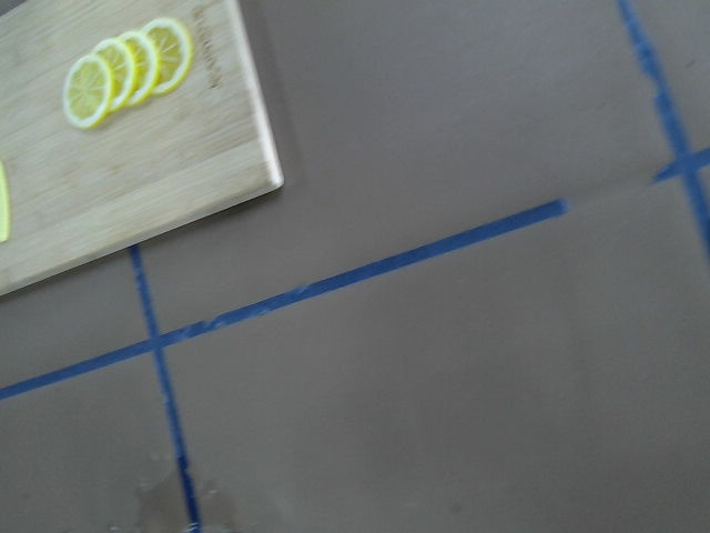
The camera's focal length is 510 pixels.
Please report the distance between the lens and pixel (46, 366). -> 45.0 cm
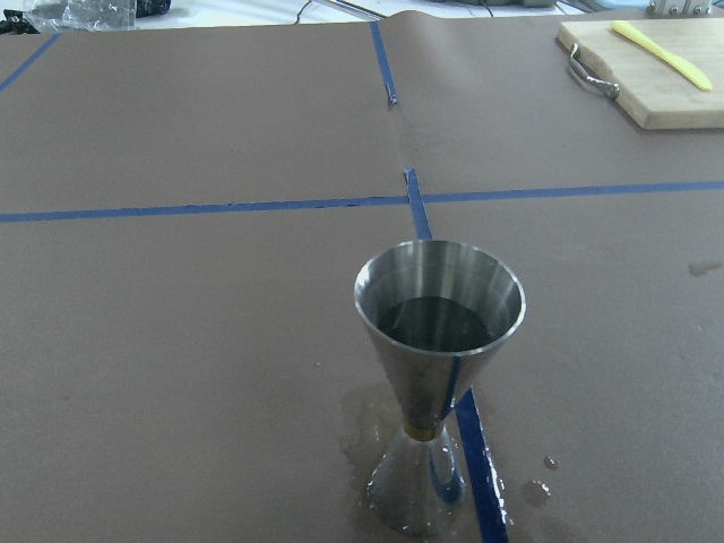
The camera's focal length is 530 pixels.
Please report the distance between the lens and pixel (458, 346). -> 16.4 cm
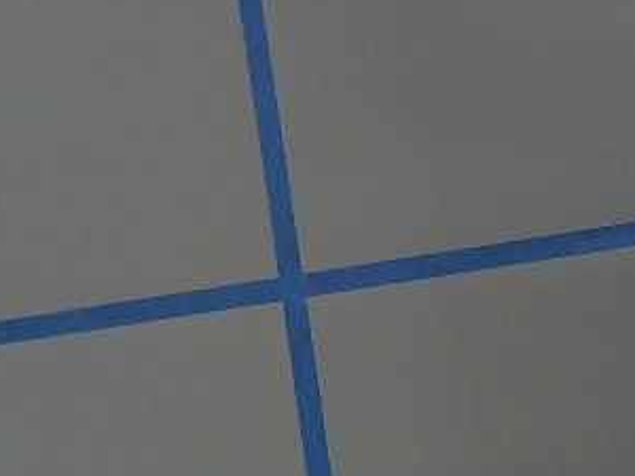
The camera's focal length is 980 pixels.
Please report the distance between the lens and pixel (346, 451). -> 39.8 cm
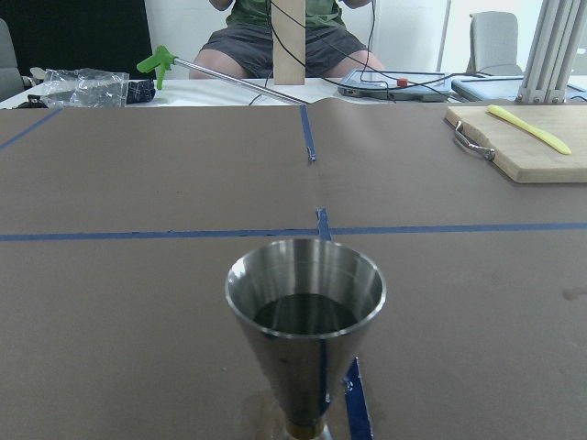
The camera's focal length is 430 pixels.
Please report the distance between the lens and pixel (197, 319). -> 28.1 cm
